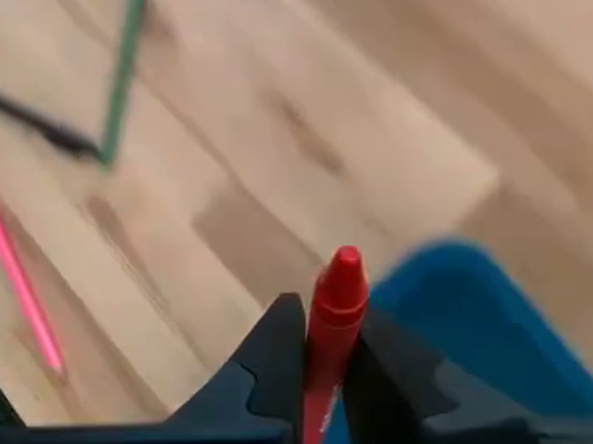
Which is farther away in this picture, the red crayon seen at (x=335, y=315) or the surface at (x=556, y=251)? The surface at (x=556, y=251).
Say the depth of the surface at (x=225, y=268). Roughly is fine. 287 millimetres.
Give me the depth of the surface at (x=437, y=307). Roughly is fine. 251 millimetres.
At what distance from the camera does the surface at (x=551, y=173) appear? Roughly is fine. 237 millimetres.
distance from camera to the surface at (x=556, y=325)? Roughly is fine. 236 millimetres.
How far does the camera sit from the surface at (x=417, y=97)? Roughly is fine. 255 millimetres.
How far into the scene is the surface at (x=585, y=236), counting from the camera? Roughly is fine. 233 millimetres.
